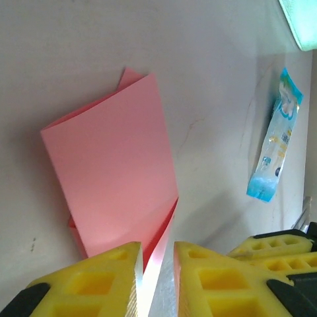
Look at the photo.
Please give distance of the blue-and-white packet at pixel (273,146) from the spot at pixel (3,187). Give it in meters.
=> 0.324 meters
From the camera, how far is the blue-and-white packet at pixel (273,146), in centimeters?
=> 34.8 centimeters
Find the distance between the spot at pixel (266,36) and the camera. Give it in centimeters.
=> 32.2 centimeters
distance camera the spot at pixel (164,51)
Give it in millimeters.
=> 186 millimeters
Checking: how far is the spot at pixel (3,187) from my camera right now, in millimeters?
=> 116 millimeters
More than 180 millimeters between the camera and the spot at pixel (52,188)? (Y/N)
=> N
